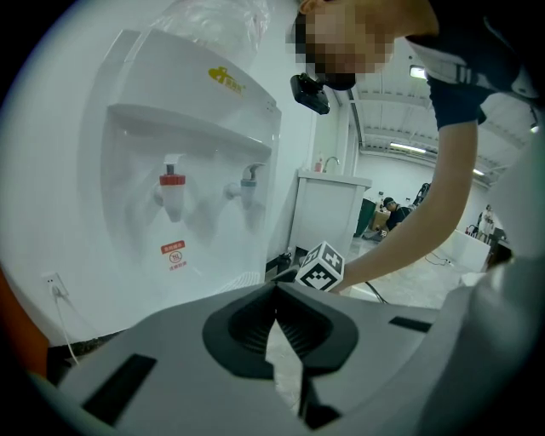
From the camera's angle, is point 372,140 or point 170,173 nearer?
point 170,173

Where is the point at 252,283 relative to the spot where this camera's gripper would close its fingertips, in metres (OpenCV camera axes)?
(-0.056, 0.099, 0.171)

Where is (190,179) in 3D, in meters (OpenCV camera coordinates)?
(-0.113, -0.054, 0.154)

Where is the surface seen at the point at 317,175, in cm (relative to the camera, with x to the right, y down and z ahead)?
(33.4, -32.3, 90.7)

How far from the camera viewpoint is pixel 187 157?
142 millimetres

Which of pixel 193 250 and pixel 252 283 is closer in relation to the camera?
pixel 193 250

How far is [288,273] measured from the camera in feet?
1.073

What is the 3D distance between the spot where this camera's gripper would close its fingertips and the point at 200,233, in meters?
0.148

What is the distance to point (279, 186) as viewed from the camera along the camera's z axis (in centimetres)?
84.1

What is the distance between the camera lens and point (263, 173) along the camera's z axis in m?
0.250

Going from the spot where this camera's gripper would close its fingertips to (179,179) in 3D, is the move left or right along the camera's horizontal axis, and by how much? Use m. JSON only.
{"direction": "left", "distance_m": 0.096}

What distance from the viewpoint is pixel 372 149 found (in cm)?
455.4

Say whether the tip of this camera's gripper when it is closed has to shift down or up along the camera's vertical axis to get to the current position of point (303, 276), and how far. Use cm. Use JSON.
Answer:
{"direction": "down", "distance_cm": 6.0}

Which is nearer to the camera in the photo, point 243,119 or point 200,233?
point 243,119

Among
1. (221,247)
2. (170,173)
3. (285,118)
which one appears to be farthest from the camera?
(285,118)

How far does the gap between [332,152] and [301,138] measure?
5.850 feet

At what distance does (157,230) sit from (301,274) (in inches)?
9.78

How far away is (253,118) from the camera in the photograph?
0.170 m

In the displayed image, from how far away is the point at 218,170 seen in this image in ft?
0.615

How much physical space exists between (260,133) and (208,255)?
0.230 meters

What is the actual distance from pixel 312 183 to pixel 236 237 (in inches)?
33.70

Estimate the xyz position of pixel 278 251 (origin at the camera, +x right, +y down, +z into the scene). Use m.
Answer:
(0.043, 0.270, 1.025)

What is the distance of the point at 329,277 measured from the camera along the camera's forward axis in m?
0.219

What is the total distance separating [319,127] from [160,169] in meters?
2.022

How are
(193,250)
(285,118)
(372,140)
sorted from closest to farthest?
(193,250)
(285,118)
(372,140)

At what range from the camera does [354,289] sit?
32.35 inches

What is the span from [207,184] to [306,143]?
1077 millimetres
